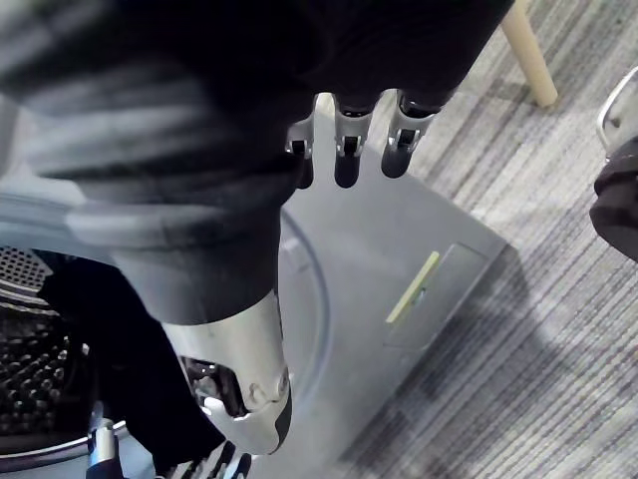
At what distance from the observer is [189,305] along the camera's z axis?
2.41 inches

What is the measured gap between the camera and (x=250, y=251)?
6.3cm

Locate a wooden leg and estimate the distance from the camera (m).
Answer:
(529, 51), 0.370 m

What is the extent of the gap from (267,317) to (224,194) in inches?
1.25

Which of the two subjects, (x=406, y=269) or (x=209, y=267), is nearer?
(x=209, y=267)

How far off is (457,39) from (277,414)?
0.330 feet

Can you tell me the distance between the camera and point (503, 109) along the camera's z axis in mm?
450

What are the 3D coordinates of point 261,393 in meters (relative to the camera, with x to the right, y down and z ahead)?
(-0.013, 0.037, 0.077)

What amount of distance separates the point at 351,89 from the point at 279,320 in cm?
5.8

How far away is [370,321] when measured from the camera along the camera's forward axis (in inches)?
12.86

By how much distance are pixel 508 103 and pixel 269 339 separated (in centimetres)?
53.9

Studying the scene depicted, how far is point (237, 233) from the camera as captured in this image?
0.059 meters

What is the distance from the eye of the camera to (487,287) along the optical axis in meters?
0.417

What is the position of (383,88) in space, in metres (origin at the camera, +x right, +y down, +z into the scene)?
(0.017, -0.037, 0.069)

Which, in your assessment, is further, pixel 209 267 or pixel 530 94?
pixel 530 94

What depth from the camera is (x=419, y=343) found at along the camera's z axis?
1.340 feet

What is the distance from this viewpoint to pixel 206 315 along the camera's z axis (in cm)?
6.3

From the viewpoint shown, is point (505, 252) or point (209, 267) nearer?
point (209, 267)
